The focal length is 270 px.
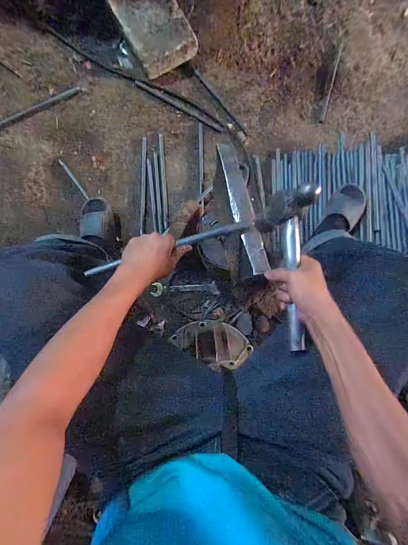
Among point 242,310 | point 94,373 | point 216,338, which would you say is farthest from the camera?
point 242,310

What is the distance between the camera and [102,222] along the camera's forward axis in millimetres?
804

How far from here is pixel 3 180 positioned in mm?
854

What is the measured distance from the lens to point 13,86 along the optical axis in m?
0.895

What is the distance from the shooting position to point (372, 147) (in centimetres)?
91.0

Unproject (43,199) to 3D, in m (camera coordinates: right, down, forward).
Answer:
(-0.524, -0.238, 0.874)

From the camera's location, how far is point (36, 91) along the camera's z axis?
903 millimetres

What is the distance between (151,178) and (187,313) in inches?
18.43

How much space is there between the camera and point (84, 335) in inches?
12.92

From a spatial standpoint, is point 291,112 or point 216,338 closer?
point 216,338

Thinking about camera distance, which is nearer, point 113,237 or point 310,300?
point 310,300

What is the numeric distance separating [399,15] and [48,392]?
1.675m

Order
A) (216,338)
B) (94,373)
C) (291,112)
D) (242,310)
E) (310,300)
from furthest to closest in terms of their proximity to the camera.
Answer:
(291,112)
(242,310)
(216,338)
(310,300)
(94,373)

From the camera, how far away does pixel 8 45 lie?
905 mm

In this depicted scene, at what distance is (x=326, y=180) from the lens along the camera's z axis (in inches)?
36.53

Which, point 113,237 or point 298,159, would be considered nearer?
point 113,237

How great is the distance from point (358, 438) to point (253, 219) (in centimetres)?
40.4

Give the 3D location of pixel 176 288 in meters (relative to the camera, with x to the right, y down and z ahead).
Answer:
(-0.091, 0.052, 0.887)

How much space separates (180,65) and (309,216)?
27.63 inches

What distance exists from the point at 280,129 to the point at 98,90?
655 millimetres

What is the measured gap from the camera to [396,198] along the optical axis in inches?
34.70

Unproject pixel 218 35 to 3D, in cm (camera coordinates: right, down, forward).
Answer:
(5.2, -86.7, 98.2)

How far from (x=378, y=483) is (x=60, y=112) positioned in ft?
3.945
